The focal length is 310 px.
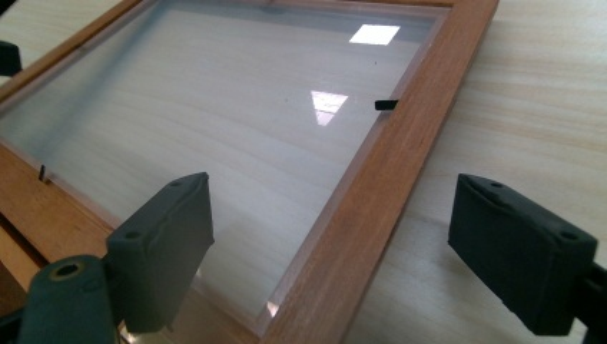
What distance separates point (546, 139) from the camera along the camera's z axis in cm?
12.2

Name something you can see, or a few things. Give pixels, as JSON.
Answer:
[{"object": "clear pane", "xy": [215, 122]}]

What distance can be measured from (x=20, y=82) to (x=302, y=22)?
7.38 inches

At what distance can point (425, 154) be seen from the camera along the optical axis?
0.091m

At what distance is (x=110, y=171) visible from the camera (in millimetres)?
190

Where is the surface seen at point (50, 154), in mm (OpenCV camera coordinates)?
(-177, -12, 217)

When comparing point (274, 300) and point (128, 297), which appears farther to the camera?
point (274, 300)

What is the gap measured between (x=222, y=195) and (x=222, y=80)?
80 mm

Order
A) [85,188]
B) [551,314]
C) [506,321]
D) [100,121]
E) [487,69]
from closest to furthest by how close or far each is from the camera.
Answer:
[551,314]
[506,321]
[487,69]
[85,188]
[100,121]

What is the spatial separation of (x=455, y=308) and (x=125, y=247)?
4.11 inches

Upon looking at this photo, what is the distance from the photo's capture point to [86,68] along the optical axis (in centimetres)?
25.5

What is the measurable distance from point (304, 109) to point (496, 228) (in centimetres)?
11.2

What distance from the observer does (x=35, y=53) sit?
296 millimetres

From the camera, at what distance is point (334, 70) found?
0.560ft

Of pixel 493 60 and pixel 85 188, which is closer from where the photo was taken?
pixel 493 60

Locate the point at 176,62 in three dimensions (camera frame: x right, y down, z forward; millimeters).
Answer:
(-89, -77, 219)

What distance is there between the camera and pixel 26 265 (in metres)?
0.091

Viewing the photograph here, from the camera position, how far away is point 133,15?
0.869 ft
